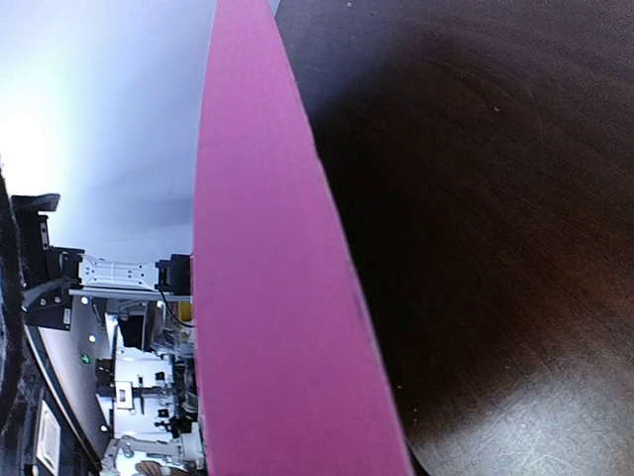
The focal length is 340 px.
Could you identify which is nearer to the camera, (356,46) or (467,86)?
(467,86)

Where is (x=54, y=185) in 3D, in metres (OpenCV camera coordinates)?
(-0.653, -0.123, 0.636)

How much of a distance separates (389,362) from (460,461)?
3.50 inches

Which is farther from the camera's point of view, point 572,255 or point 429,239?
point 429,239

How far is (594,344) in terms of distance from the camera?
0.105 meters

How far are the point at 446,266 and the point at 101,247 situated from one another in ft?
2.932

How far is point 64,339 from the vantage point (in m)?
3.818

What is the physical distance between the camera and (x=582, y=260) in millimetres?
115

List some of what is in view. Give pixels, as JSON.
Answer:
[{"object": "pink rail", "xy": [267, 297]}]

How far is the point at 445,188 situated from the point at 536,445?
154 millimetres

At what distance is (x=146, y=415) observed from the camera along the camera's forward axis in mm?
3163

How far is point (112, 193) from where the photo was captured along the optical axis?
0.717 metres

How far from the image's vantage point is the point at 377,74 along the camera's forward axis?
10.08 inches

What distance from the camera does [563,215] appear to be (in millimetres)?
124

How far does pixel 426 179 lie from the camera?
20.6 cm

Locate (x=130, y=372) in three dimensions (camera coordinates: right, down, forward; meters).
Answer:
(-2.494, 1.771, 3.638)

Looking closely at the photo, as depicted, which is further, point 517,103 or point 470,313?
point 470,313

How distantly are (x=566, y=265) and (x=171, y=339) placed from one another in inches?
48.44
